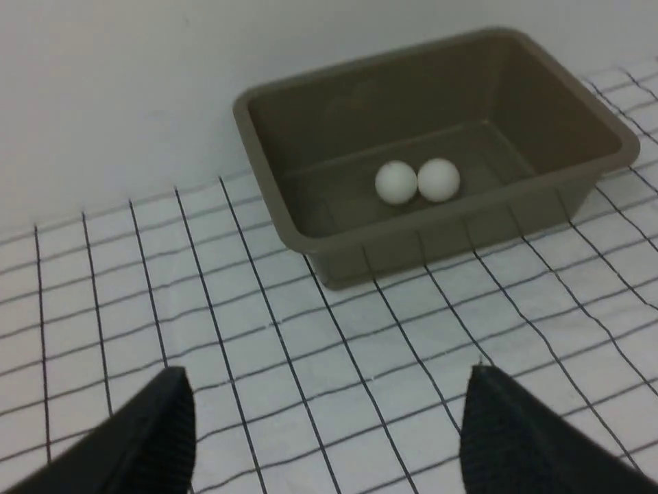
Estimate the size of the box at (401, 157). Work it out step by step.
Physical span ≈ 29.0 cm
Endpoints: (263, 197), (599, 102)
Apparent span = √((599 − 263)² + (197 − 102)²) = 349 px
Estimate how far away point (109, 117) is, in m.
0.58
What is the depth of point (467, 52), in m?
0.60
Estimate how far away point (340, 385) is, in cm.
46.2
